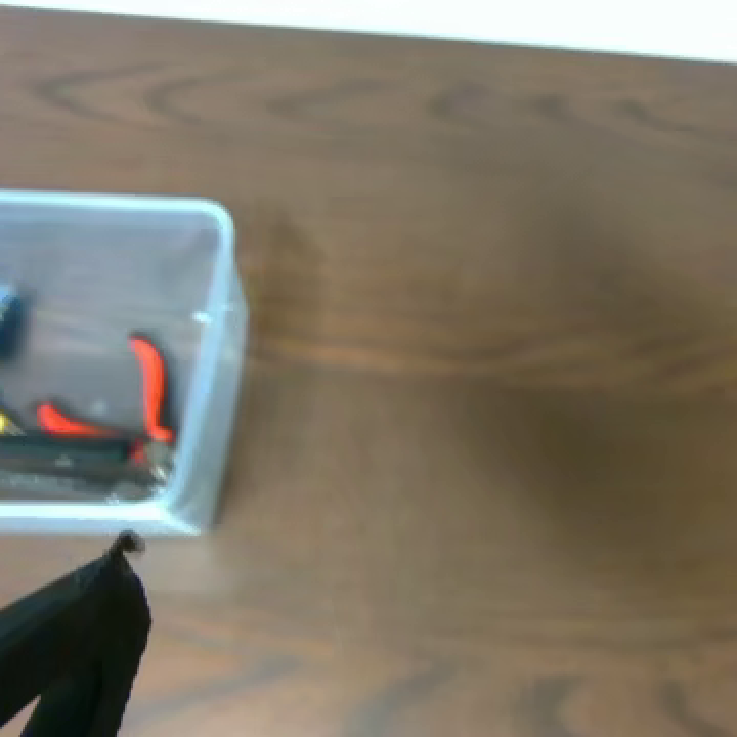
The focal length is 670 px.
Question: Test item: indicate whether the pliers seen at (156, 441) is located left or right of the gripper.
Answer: left

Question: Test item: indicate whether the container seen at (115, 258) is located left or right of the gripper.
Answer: left

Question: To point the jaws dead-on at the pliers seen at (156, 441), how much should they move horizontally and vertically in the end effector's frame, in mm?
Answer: 188 millimetres left, 142 millimetres down

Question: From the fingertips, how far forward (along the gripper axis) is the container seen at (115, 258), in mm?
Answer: 336 millimetres

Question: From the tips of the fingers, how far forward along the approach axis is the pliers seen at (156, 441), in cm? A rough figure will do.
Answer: 28 centimetres

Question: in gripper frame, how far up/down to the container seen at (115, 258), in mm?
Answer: 42 millimetres down

